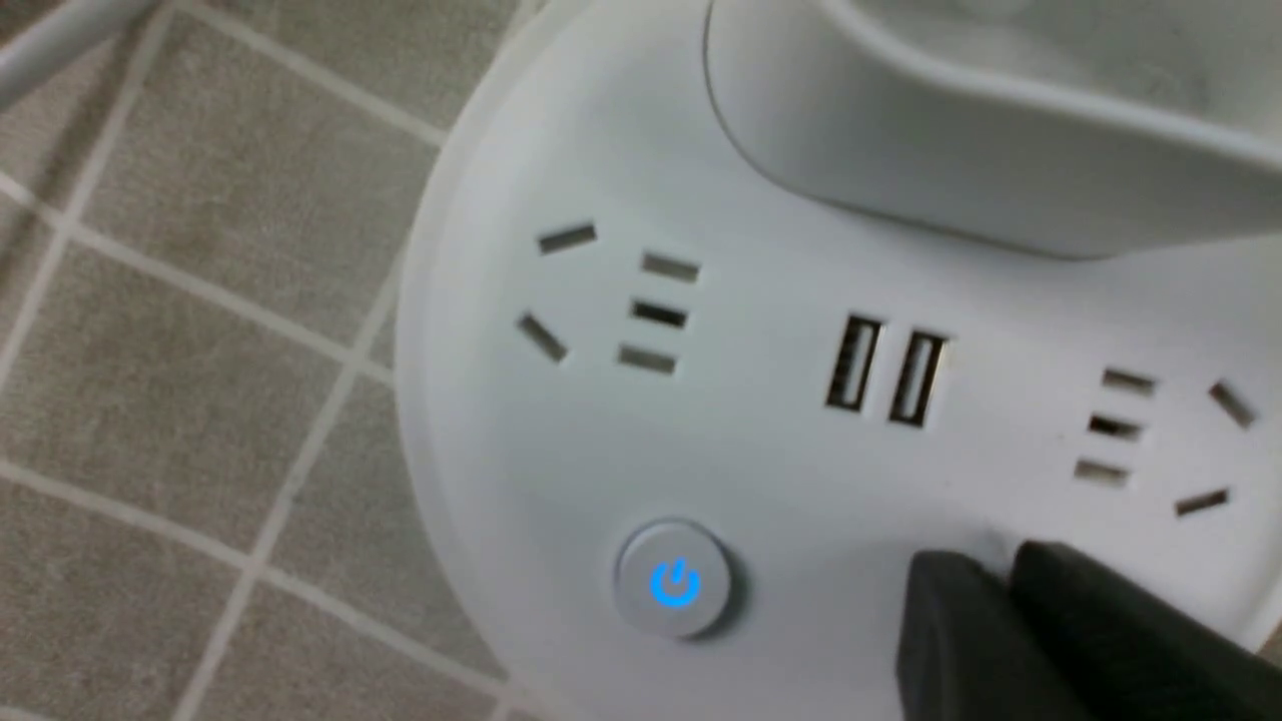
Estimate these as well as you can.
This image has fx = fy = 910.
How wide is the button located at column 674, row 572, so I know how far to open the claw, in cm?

1.5 centimeters

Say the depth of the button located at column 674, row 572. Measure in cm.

11.9 centimeters

